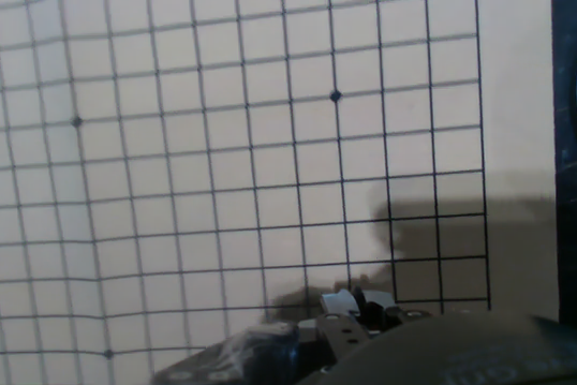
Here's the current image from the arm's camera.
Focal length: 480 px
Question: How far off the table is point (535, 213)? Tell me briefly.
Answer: Its height is 0.000 metres.

